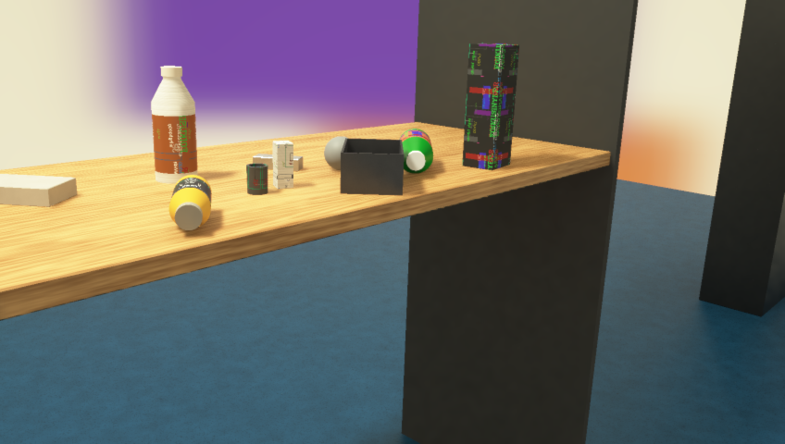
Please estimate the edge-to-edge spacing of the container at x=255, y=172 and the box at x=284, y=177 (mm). 21 mm
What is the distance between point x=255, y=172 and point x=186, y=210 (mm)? 216 mm
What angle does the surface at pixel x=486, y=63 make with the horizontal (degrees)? 90°
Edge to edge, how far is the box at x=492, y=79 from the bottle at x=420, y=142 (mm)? 56 mm
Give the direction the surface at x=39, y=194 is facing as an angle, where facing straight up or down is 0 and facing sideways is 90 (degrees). 90°
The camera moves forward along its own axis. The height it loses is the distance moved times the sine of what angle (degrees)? 16°
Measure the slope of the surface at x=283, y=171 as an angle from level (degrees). 90°
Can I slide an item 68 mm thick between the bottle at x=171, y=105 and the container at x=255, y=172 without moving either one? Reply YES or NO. YES
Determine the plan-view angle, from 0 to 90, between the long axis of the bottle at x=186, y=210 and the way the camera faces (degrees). 13°
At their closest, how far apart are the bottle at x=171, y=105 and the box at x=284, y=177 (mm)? 121 mm
